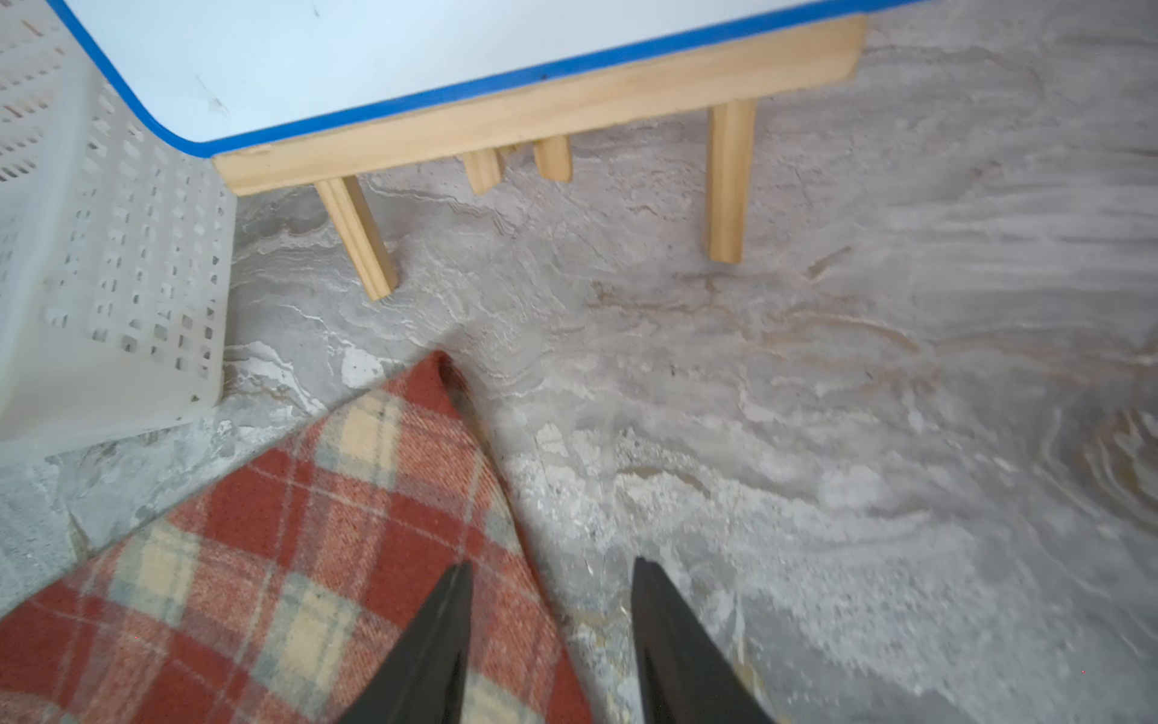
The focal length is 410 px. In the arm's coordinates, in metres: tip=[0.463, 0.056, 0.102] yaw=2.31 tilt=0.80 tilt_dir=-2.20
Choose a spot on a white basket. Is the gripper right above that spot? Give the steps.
White basket: at (118, 212)
Going straight down, the gripper lands at: (602, 547)
Gap right in the picture ≈ -0.189 m
Gap up in the picture ≈ 0.124 m
Picture right, in the arm's axes = (cos(yaw), sin(yaw)) = (cos(2.31), sin(2.31)) = (-0.674, 0.739)
Picture up, in the arm's axes = (-sin(yaw), cos(yaw)) = (-0.739, -0.674)
Move = gap right · picture right + gap up · picture up = -0.189 · (-0.674, 0.739) + 0.124 · (-0.739, -0.674) = (0.036, -0.223) m
Goal = tip + move = (0.463, 0.056) + (0.036, -0.223) = (0.499, -0.167) m
Distance to move = √(0.036² + (-0.223)²) = 0.226 m
Lined up (within 0.02 m)? 0.226 ≥ 0.02, so no
